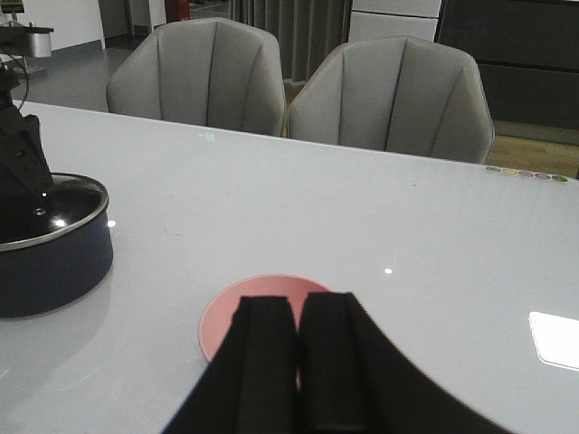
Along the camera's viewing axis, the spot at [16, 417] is 36.2cm out.
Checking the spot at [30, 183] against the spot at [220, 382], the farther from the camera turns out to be the spot at [30, 183].
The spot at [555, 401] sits 39.8cm from the camera.
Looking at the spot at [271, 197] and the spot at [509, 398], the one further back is the spot at [271, 197].
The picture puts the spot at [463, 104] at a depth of 101.5cm.
